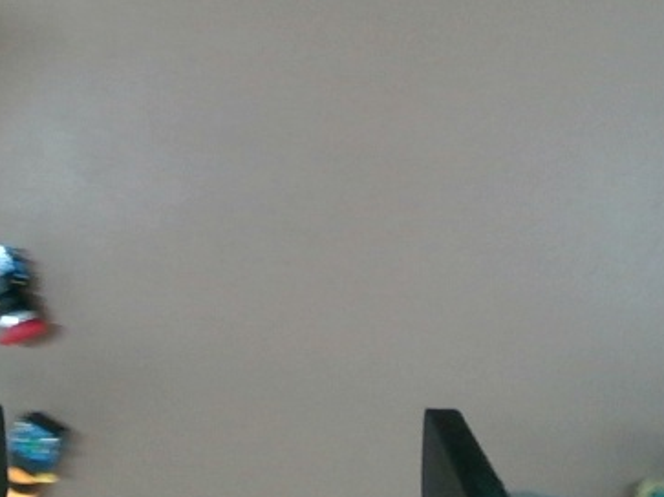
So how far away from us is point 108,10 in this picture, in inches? Roughly 22.4in from the viewpoint.
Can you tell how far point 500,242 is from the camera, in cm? 55.8cm, roughly.
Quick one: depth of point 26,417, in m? Its depth is about 0.551m.
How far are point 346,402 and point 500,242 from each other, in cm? Best guess: 17.1cm.
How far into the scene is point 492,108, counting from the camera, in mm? Approximately 557mm.
